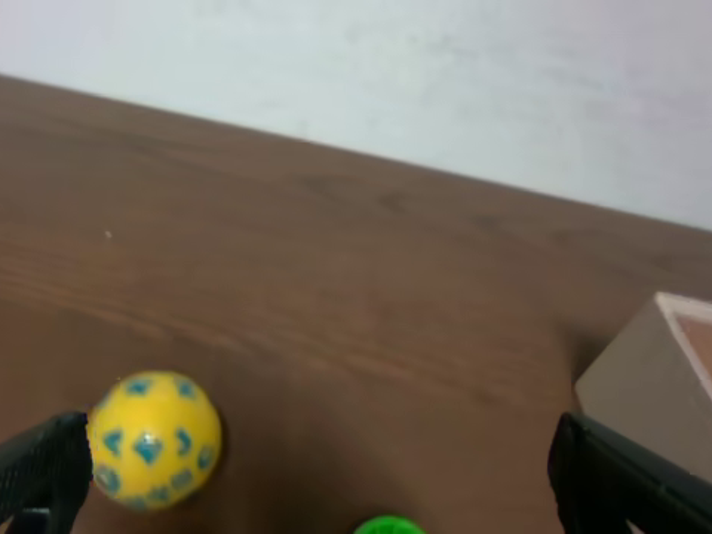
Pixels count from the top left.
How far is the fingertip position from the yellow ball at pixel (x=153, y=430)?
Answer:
Distance from the claw tips to the yellow ball at pixel (x=153, y=430) is estimated at 15.0 centimeters.
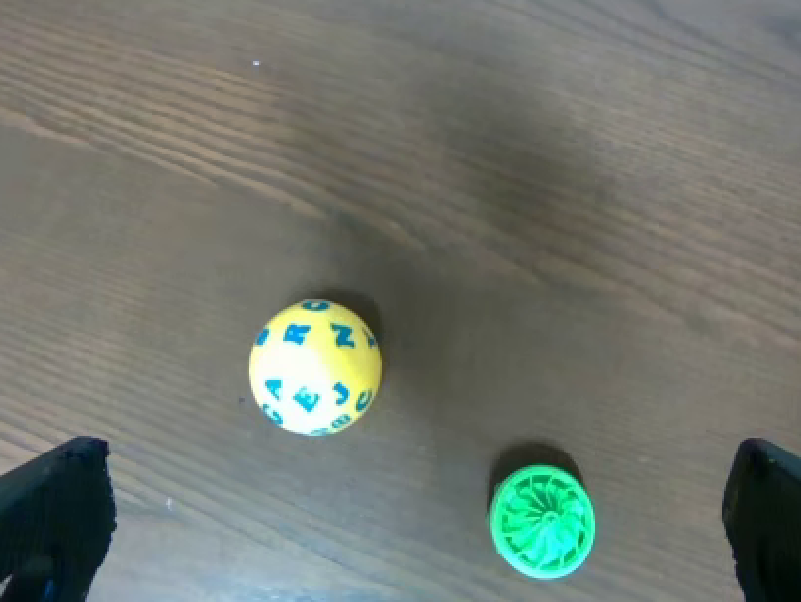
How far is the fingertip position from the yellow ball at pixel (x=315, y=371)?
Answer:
Distance from the claw tips to the yellow ball at pixel (x=315, y=371) is estimated at 20.8 centimeters.
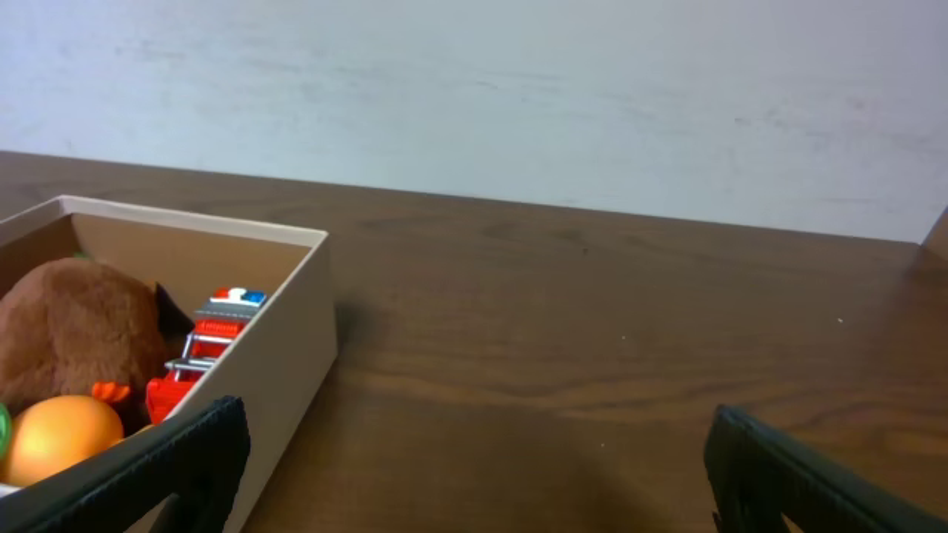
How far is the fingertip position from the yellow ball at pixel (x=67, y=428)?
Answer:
Distance from the claw tips to the yellow ball at pixel (x=67, y=428) is estimated at 22.1 centimeters.
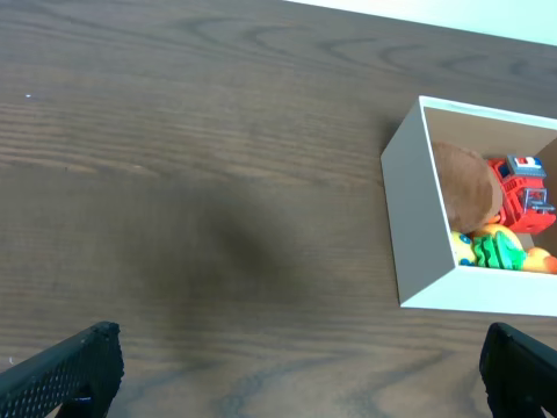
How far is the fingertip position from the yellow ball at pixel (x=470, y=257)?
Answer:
Distance from the claw tips to the yellow ball at pixel (x=470, y=257) is estimated at 31.6 centimeters.
